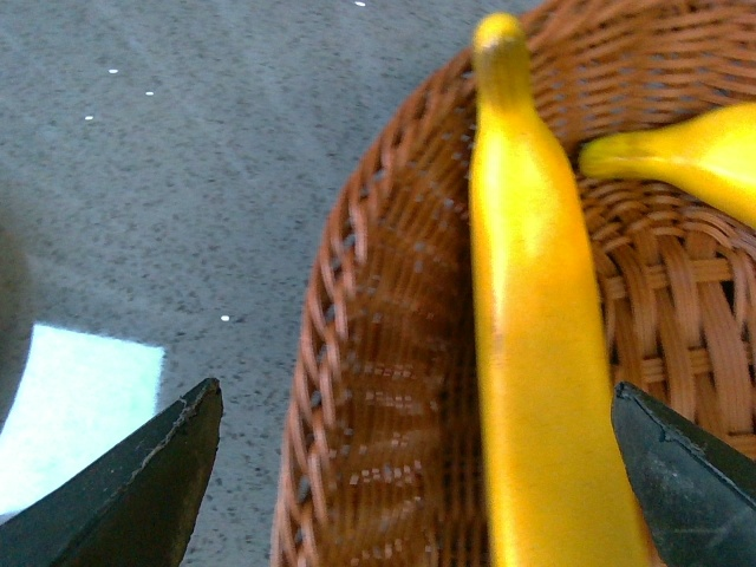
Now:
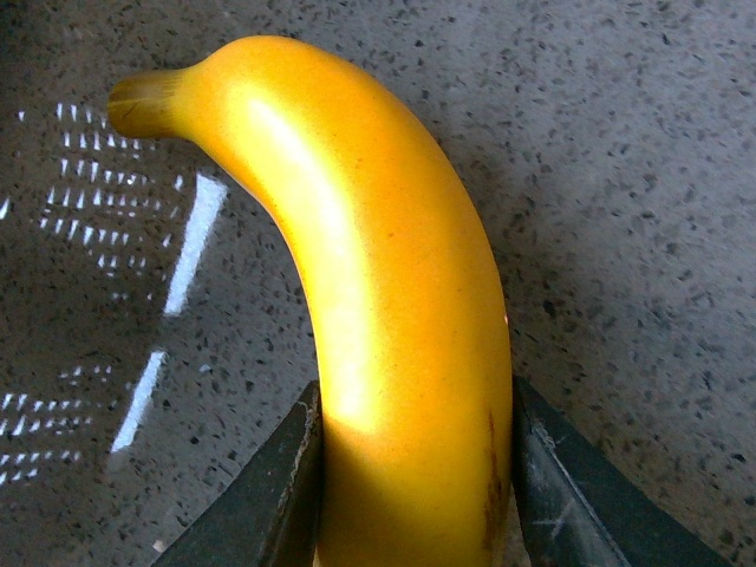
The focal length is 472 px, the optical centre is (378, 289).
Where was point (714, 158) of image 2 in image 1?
[53, 212]
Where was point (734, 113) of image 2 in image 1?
[60, 192]
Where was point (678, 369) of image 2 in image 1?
[43, 301]
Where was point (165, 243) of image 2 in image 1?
out of view
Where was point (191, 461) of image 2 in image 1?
out of view
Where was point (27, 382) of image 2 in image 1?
out of view
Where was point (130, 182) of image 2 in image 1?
out of view
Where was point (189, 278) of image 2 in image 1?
out of view
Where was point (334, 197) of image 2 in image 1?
out of view
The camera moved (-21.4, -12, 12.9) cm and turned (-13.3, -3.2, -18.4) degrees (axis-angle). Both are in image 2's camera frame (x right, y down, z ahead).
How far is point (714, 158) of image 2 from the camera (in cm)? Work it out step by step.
In image 1: (53, 212)
Lens distortion: small
Corrected for the turn = (53, 212) rotated by (13.3, 3.2, 18.4) degrees = (123, -4)
Parallax in x = 123 − 714 = -591 px
Pixels from centre = 123 − 378 = -255 px
Depth = (focal length × move right − pixels from centre × move ahead) / parallax = (472 × (-21.4) − (-255) × 12.9) / (-591) = (-10100.8 − (-3289.5)) / (-591) = -6811.3 / (-591) = 11.5 cm
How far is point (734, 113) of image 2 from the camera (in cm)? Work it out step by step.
In image 1: (60, 192)
Lens distortion: small
Corrected for the turn = (60, 192) rotated by (13.3, 3.2, 18.4) degrees = (134, -25)
Parallax in x = 134 − 734 = -600 px
Pixels from centre = 134 − 378 = -244 px
Depth = (focal length × move right − pixels from centre × move ahead) / parallax = (472 × (-21.4) − (-244) × 12.9) / (-600) = (-10100.8 − (-3147.6)) / (-600) = -6953.2 / (-600) = 11.6 cm
